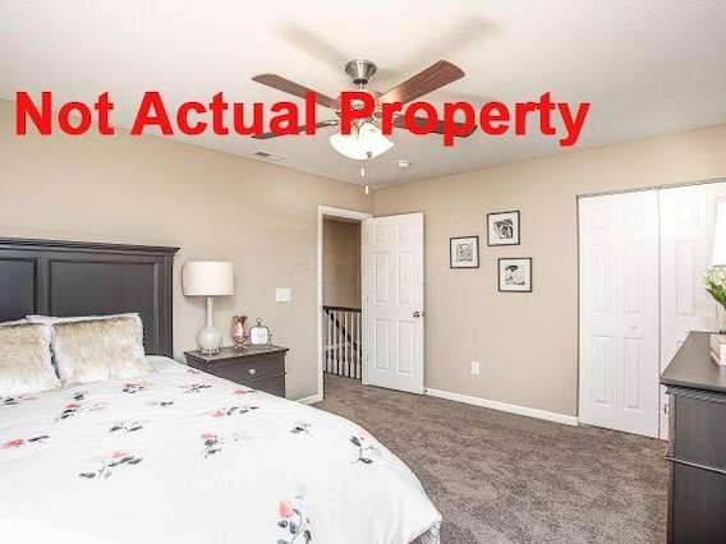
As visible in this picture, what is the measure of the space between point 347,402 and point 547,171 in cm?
300

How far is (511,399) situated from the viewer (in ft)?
13.3

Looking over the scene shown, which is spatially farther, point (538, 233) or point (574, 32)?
point (538, 233)

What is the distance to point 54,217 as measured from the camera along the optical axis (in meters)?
2.77

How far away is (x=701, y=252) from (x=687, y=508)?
243 centimetres

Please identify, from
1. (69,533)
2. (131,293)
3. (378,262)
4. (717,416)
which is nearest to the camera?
(69,533)

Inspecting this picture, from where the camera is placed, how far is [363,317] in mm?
5168

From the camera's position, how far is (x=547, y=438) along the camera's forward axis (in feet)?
10.9

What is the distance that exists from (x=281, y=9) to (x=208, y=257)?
2.27 m

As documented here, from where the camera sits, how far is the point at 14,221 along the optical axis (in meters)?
2.62

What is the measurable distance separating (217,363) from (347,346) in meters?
2.86

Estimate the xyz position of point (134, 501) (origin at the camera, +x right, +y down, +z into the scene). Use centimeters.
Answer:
(-60, 61, 111)

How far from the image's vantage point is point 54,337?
7.57 ft

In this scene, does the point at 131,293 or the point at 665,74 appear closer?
the point at 665,74

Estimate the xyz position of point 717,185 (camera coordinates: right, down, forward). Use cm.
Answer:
(262, -64, 305)

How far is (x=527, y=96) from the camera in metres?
2.55

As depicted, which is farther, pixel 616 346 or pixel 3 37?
pixel 616 346

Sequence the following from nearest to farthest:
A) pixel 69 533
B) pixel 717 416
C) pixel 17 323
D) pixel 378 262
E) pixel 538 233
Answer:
pixel 69 533
pixel 717 416
pixel 17 323
pixel 538 233
pixel 378 262

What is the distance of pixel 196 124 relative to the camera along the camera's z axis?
3065 mm

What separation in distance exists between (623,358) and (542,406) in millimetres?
832

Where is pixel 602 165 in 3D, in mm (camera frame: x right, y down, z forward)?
(2044, -909, 3535)

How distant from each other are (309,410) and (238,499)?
1.91 feet

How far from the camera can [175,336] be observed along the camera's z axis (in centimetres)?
333
